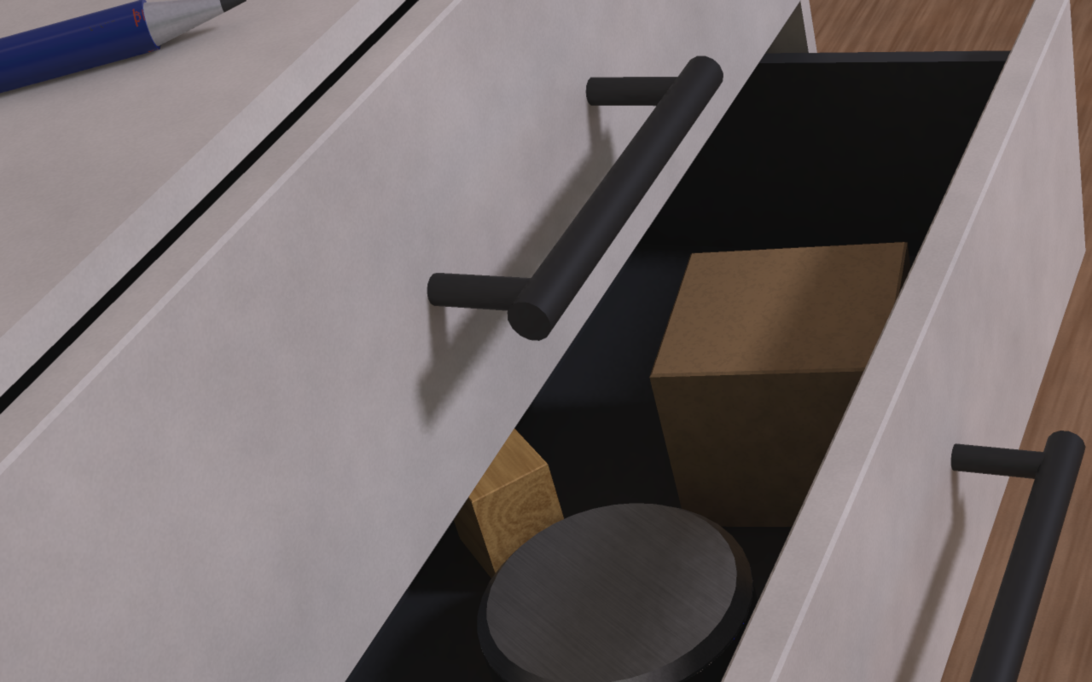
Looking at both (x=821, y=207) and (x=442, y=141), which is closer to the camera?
(x=442, y=141)

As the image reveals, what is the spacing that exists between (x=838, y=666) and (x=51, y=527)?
0.654 feet

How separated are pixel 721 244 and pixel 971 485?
8.84 inches

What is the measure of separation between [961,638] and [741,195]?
0.659ft

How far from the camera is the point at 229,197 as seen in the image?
350 millimetres

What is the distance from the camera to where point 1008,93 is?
1.823ft

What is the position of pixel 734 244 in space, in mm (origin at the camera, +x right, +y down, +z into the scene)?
(79, -41, 718)

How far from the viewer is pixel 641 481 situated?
0.608 metres

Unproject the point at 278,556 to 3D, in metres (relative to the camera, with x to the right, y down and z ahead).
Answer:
(-0.056, 0.045, 0.359)

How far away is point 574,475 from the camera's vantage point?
0.620 meters

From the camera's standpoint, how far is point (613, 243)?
49.3cm

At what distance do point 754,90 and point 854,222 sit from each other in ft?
0.224

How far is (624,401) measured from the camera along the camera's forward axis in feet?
2.131

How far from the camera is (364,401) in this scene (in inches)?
15.10

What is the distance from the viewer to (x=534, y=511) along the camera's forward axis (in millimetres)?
569

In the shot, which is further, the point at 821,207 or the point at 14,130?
the point at 821,207

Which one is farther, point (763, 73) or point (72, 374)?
point (763, 73)
